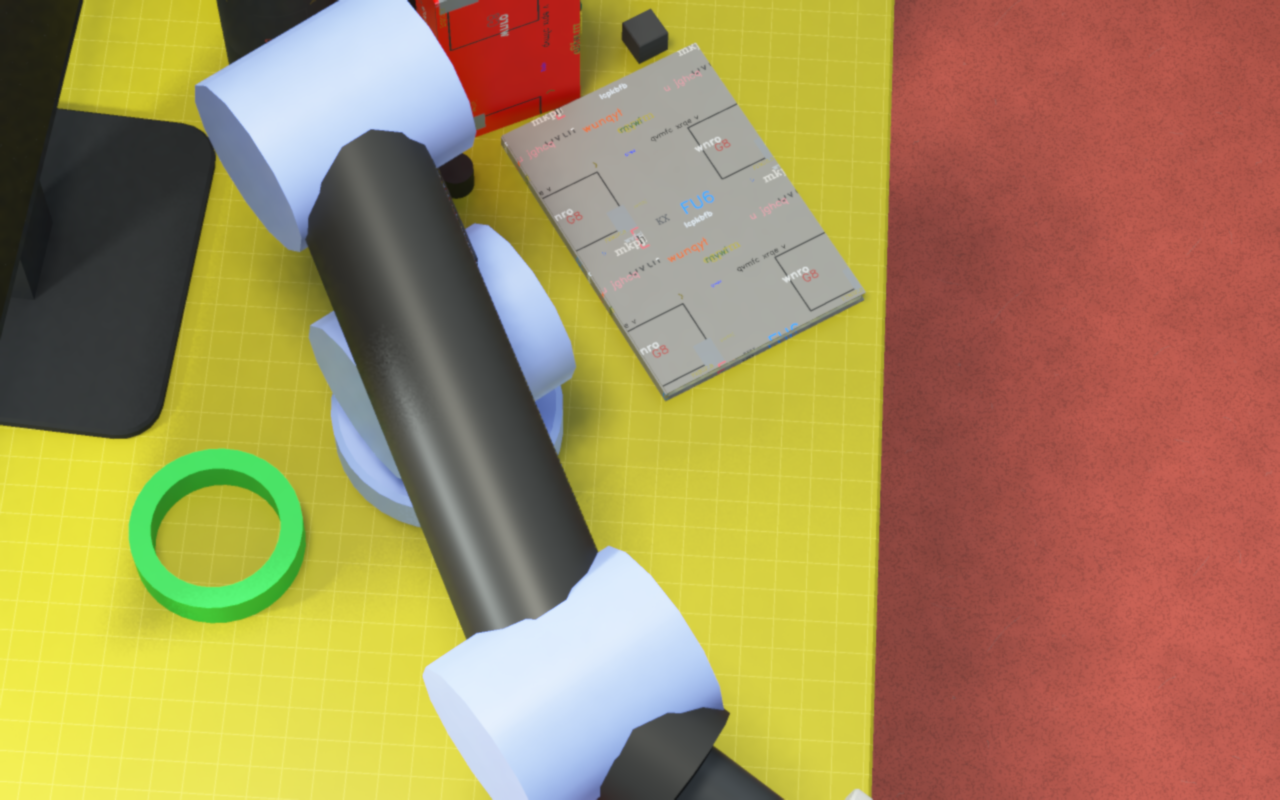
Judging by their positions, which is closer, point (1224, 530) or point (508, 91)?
point (508, 91)

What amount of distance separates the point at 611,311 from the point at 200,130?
289 millimetres

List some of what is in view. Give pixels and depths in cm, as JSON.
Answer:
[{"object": "book", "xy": [682, 221], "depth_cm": 190.3}]

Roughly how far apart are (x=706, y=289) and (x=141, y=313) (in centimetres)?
34.6

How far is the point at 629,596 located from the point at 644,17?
54.6cm

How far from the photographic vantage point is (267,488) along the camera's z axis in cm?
180.4

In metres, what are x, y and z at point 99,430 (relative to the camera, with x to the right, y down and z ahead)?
(-0.324, 0.018, 1.835)

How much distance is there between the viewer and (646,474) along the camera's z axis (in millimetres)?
1839

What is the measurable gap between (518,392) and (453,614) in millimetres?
248

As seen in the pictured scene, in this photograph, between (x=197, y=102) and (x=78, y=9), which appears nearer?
(x=197, y=102)

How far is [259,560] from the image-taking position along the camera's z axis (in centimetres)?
181.0

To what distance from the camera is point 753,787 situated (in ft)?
5.089

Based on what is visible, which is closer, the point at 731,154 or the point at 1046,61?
the point at 731,154

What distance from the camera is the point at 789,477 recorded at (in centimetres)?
183.9

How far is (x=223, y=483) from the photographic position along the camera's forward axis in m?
1.829

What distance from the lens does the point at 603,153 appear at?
6.310 ft

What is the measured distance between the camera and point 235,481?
5.985 feet

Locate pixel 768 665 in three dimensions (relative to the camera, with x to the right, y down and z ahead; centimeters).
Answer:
(7.5, 15.5, 178.6)
